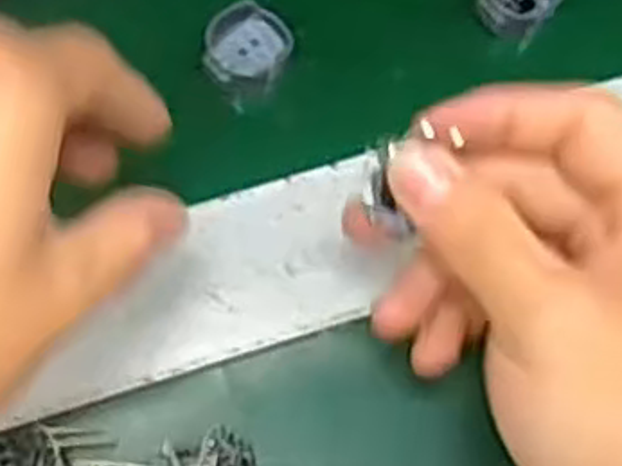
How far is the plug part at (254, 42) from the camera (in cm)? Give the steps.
Endpoints: (203, 42), (294, 42)
Real size ≈ 3.0 cm
Size in pixels = 294 - 203 = 91 px
Focal length ≈ 1180 px
Depth = focal length * real size / size in pixels = 1180 * 3.0 / 91 = 38.9 cm
